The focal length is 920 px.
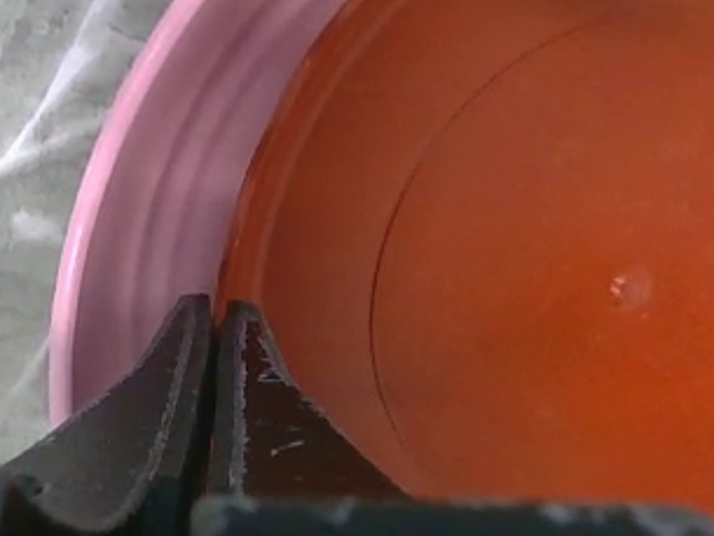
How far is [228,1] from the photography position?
141mm

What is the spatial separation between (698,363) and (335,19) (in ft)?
0.34

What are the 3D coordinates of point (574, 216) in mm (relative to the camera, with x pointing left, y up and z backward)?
(-39, 10, -171)

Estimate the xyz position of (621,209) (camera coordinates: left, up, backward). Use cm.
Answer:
(-4.8, 1.1, -17.4)

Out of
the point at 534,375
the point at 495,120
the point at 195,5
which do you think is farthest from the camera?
the point at 534,375

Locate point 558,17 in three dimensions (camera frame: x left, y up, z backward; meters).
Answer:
(-0.034, 0.043, -0.157)

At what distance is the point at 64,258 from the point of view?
0.494ft

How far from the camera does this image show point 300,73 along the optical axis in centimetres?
14.8

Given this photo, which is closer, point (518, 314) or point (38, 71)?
point (38, 71)

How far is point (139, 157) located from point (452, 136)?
0.05m

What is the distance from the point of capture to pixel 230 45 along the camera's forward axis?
0.14 meters

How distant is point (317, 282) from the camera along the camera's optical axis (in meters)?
0.16

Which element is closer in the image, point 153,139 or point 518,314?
point 153,139

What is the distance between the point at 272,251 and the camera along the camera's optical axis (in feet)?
0.51

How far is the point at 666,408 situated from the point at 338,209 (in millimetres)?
83

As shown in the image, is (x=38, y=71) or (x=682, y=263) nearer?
(x=38, y=71)

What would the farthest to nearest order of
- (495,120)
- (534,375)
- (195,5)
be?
(534,375) → (495,120) → (195,5)

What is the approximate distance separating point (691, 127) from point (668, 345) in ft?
0.14

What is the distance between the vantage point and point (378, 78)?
152 millimetres

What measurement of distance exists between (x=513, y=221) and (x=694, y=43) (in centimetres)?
4.4

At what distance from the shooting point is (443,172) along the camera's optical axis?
0.16 meters

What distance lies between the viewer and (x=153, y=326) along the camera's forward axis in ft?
0.52

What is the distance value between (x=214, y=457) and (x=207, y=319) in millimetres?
47
